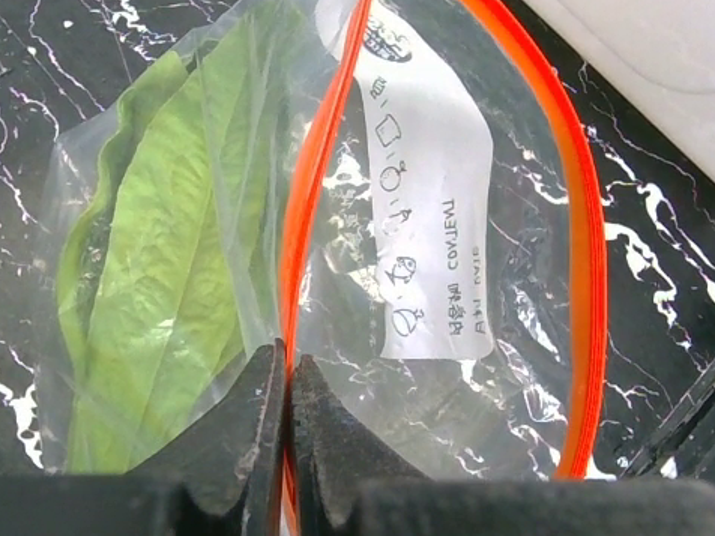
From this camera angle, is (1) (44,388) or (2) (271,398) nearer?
(2) (271,398)

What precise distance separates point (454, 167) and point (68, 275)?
232mm

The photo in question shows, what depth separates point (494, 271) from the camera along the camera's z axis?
1.313 feet

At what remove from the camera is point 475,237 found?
40.0 centimetres

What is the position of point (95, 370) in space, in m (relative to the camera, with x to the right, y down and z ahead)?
(-0.135, 0.053, 0.322)

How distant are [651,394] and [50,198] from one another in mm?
369

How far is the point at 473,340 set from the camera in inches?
15.28

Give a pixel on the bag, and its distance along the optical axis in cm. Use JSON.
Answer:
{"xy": [422, 296], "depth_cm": 38.3}

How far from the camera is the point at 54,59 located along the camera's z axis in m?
0.358

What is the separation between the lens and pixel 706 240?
45.2 cm

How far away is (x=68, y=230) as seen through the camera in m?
0.336

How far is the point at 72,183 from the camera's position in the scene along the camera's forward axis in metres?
0.343

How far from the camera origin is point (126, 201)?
0.347m

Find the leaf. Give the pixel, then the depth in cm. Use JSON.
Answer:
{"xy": [167, 266], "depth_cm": 34.4}

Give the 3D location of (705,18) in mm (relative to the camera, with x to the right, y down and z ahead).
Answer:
(186, -134, 370)

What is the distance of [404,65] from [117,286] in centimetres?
21.8

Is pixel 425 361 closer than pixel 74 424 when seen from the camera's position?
No

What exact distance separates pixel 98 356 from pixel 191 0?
223 mm

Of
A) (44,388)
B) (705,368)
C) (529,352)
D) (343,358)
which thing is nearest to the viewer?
(44,388)
